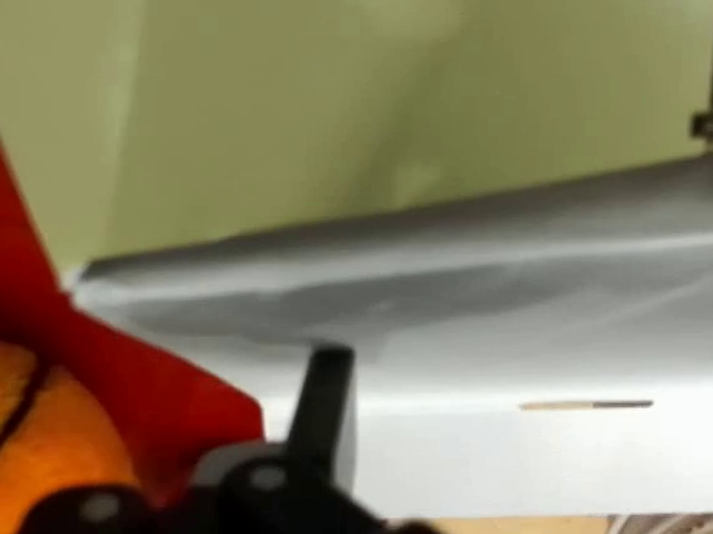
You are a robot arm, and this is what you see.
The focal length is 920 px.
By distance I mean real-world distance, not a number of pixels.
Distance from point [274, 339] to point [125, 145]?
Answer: 4.5 centimetres
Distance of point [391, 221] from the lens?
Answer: 10.9 centimetres
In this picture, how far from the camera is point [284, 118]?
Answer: 10.1 centimetres
